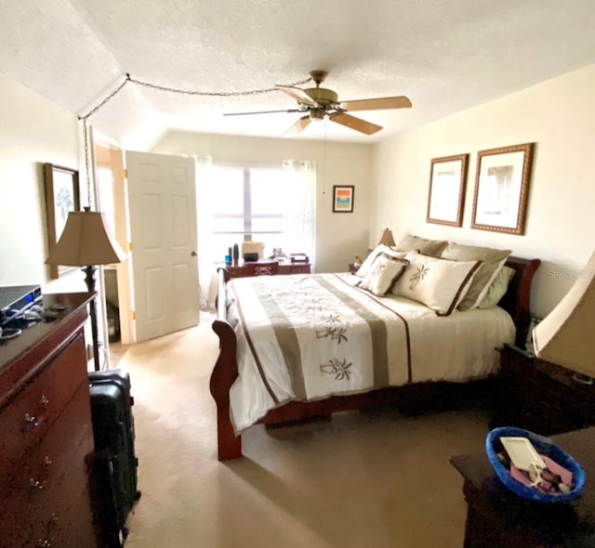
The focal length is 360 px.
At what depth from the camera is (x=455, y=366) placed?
8.05 feet

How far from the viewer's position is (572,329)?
0.70 meters

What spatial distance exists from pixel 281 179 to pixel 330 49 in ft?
10.1

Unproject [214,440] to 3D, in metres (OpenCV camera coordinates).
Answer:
(-0.54, 1.08, 2.35)

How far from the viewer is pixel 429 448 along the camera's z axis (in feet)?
7.52

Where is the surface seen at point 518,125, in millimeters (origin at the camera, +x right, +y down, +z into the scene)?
(1725, -1158, 2842)

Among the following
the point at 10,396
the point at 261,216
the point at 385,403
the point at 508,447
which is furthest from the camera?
the point at 261,216

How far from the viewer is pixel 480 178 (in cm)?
323

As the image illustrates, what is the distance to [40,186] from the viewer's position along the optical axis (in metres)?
2.11

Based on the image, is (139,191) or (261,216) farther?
(261,216)

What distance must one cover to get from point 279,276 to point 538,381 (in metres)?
2.36

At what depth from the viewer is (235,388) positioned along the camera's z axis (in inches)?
82.7

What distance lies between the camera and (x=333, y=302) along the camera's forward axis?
284 cm

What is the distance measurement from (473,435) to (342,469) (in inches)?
37.8

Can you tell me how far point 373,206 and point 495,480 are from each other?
4660 mm

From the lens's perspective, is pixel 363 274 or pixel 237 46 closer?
pixel 237 46

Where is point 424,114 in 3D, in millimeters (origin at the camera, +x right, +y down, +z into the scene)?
(1249, -1569, 3580)

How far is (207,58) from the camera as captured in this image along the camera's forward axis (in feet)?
7.37

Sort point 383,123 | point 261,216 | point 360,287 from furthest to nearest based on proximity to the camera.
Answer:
point 261,216 > point 383,123 > point 360,287

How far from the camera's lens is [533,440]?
1.08 meters

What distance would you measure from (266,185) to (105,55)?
10.1 feet

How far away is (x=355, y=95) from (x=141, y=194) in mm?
2367
